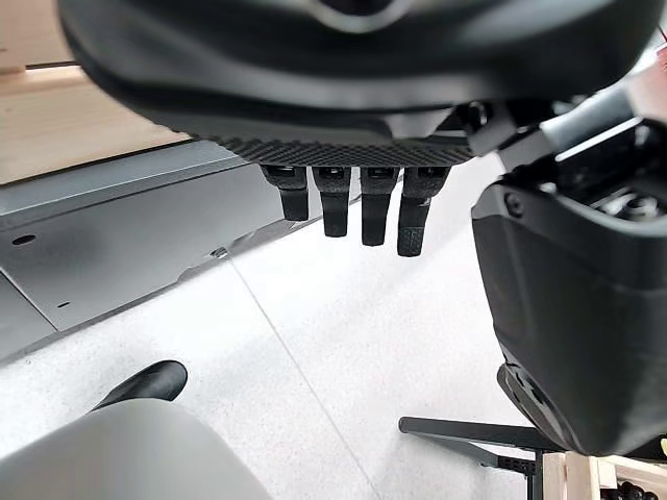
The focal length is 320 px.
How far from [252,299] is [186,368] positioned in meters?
0.165

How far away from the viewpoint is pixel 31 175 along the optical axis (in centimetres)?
16.8

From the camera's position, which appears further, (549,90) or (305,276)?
(305,276)

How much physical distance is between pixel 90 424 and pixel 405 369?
69.2 cm

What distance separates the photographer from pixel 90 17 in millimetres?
46

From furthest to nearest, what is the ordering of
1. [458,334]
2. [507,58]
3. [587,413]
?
[458,334] → [587,413] → [507,58]

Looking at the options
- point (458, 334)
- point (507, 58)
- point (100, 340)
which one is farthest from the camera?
point (458, 334)

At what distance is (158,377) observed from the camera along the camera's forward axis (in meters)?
0.489

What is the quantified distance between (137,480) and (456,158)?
0.626ft

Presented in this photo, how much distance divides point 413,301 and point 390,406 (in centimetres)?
28.2

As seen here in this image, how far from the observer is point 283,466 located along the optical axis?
56.8 centimetres

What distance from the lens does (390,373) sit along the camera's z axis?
2.471ft

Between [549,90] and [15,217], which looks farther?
[15,217]

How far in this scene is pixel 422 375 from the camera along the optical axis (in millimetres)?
804

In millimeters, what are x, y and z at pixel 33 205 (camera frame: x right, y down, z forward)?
(-173, -30, 172)

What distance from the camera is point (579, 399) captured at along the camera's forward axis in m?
0.078

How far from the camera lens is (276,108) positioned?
0.053 metres

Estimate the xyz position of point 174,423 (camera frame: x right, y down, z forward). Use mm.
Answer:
(-106, 99, 193)

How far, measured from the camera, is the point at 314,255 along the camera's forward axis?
2.445ft

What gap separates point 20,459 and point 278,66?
0.229 meters

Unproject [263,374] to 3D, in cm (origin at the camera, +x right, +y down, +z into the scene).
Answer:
(-16.2, 21.5, 59.9)

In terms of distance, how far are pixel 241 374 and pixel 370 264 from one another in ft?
1.351
